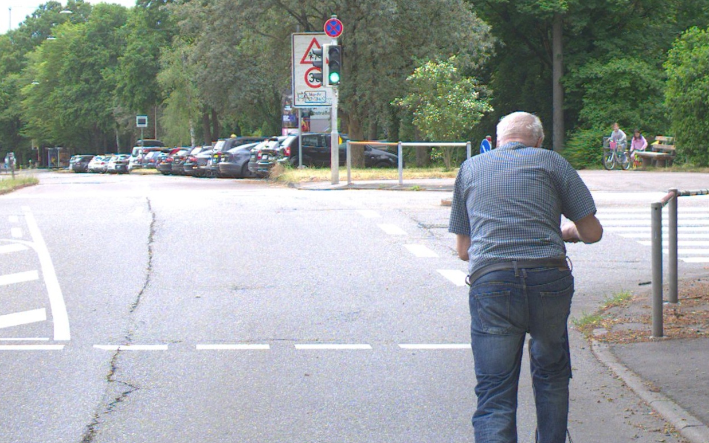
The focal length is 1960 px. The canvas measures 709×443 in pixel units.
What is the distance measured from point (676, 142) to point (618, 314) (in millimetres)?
42447

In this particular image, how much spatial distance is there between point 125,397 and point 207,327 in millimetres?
3485

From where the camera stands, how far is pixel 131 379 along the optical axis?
39.9 feet

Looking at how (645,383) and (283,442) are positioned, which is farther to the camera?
(645,383)

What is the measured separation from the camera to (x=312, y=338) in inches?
562

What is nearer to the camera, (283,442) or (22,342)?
(283,442)

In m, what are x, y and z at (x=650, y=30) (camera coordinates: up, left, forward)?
(6.02, -9.41, 62.01)

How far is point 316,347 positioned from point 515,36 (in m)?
47.8

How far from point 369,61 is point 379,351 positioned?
3944cm

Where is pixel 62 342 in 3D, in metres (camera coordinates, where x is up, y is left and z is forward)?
(-0.84, 2.06, 13.96)

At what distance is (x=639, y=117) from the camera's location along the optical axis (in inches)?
2317

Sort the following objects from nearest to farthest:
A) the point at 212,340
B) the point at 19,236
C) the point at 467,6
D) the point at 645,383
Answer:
1. the point at 645,383
2. the point at 212,340
3. the point at 19,236
4. the point at 467,6

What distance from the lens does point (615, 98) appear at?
2359 inches

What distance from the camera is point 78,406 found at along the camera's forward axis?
35.7ft

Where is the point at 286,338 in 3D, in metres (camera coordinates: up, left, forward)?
(-0.84, 0.49, 14.19)

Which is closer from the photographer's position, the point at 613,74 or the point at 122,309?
the point at 122,309

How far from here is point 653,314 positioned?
52.2 ft

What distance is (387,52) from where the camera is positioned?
50029 mm

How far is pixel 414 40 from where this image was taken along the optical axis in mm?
50035

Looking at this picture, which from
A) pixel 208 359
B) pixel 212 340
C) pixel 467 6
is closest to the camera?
pixel 208 359

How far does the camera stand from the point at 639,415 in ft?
34.9

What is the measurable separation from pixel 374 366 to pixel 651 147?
4317 centimetres

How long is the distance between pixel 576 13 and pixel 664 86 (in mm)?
3781
